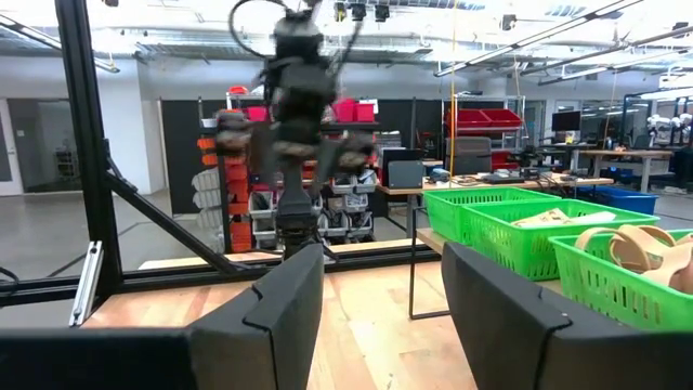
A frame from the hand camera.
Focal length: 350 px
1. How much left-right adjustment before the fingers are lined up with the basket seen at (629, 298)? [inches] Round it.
6 inches right.
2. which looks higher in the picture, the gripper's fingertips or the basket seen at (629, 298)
The gripper's fingertips.
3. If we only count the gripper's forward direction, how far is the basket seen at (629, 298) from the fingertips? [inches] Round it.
3 inches.
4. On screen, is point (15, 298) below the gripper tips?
Yes.
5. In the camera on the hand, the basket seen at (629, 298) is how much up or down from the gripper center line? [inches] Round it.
3 inches down.
